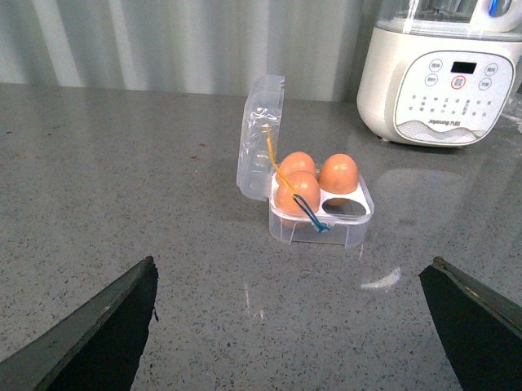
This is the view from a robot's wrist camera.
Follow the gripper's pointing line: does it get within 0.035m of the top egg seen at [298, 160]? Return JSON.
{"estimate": false}
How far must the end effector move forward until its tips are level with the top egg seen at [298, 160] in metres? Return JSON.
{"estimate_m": 0.235}
